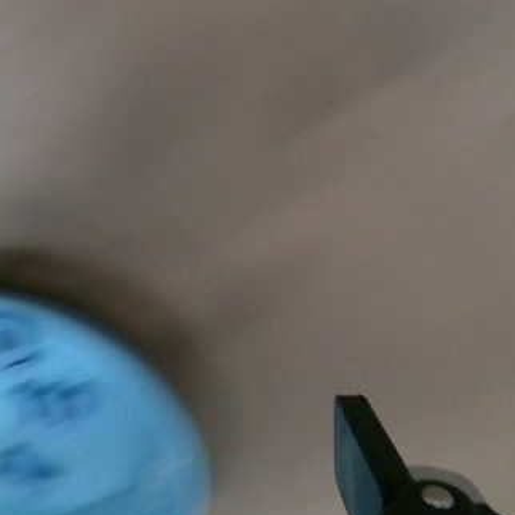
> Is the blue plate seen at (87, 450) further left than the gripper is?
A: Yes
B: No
A
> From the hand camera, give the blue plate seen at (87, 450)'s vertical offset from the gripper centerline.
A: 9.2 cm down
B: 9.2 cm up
A
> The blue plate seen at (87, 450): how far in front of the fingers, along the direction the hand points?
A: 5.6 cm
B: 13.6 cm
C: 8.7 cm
B
